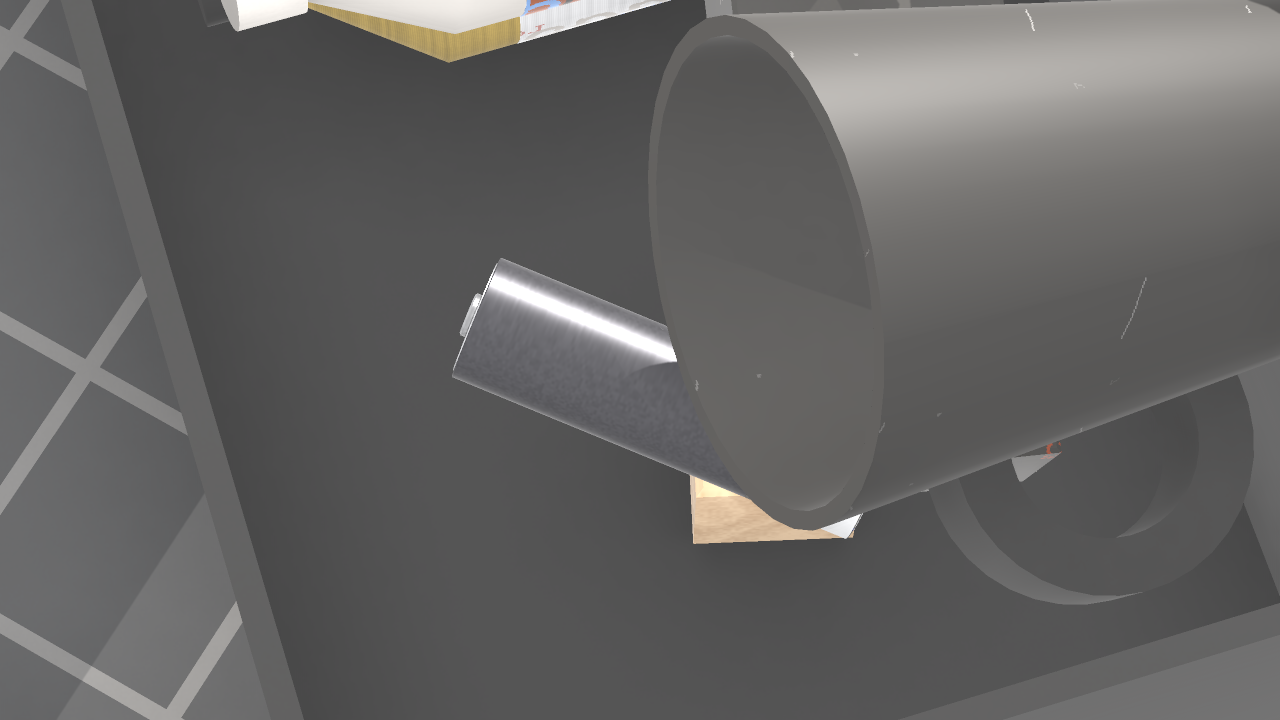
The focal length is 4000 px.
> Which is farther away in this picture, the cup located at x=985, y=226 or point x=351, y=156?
In terms of distance to the camera, between the cup located at x=985, y=226 and point x=351, y=156 the larger belongs to point x=351, y=156.
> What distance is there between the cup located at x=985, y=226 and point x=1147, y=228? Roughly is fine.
Measured point to point, the cup located at x=985, y=226 and point x=1147, y=228 are 29 mm apart.
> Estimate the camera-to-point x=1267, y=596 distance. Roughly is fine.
Point x=1267, y=596 lies at roughly 788 mm from the camera.
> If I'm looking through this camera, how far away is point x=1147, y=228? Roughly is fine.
Seen from the camera, point x=1147, y=228 lies at a depth of 586 mm.
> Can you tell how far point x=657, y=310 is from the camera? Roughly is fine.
From the viewpoint of this photo, point x=657, y=310 is 808 mm away.
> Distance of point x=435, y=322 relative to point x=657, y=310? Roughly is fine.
The segment joining point x=657, y=310 and point x=435, y=322 has a length of 45 mm.
